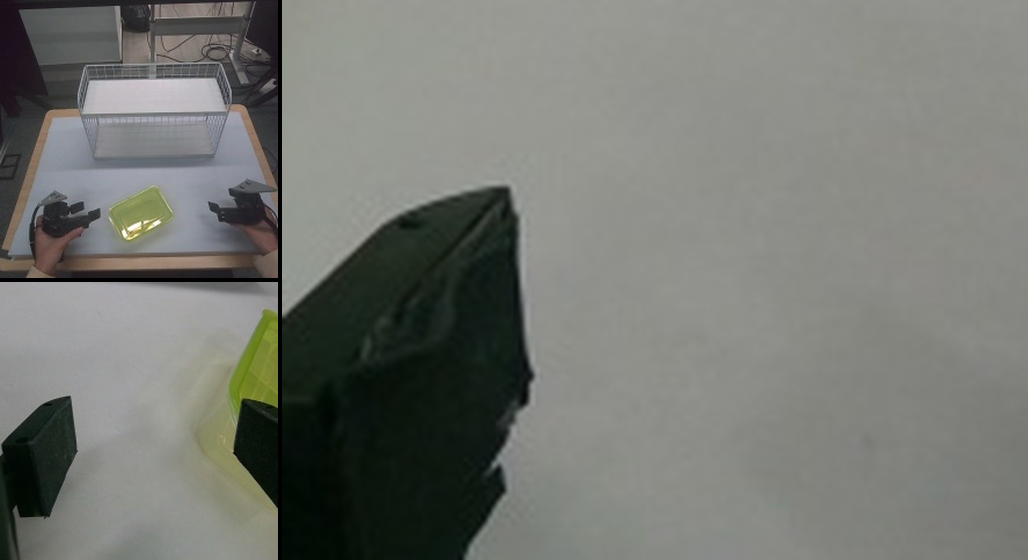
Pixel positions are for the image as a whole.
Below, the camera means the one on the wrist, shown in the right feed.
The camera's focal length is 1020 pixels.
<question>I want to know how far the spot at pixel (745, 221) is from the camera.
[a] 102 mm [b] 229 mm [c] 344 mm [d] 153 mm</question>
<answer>[d] 153 mm</answer>
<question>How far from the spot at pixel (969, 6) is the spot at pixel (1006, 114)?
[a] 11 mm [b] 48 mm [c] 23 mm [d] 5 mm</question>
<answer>[c] 23 mm</answer>
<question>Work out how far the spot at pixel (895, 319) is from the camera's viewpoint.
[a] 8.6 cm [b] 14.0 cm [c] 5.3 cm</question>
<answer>[b] 14.0 cm</answer>
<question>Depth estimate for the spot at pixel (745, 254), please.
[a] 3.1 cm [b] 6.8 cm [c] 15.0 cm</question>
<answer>[c] 15.0 cm</answer>
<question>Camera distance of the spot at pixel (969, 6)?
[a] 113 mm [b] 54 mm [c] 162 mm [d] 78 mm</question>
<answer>[c] 162 mm</answer>
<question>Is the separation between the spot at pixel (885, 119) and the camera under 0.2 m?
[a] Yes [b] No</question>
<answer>[a] Yes</answer>
